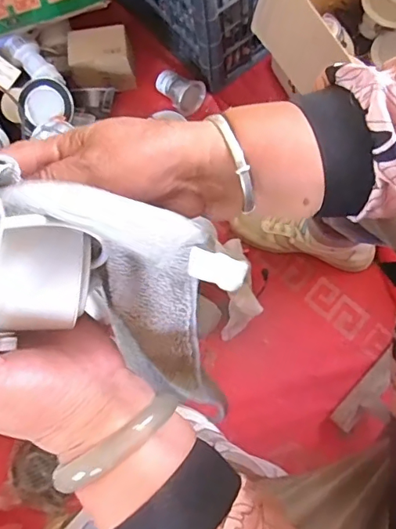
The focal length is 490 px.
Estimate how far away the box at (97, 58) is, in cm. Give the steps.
Edges: (67, 57), (133, 57)
Actual size ≈ 12.0 cm
Size in the image = 133 − 67 = 66 px
Depth = focal length × actual size ÷ size in the image = 490 × 12.0 ÷ 66 = 89.1 cm
